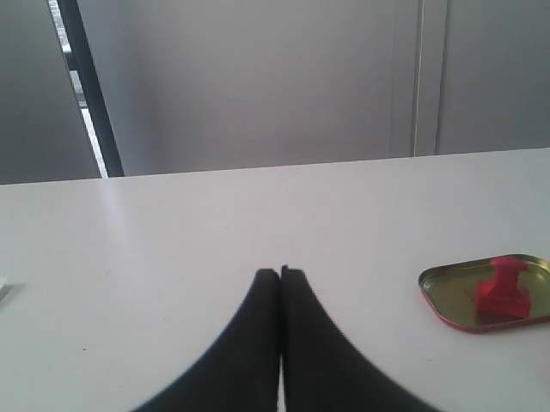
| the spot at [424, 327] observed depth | 37 cm. |
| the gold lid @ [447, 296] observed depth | 40 cm. |
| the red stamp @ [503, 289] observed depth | 37 cm. |
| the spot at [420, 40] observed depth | 84 cm. |
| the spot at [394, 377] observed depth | 32 cm. |
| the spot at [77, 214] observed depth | 64 cm. |
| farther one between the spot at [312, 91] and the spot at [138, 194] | The spot at [312, 91]. |
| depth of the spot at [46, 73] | 85 cm. |
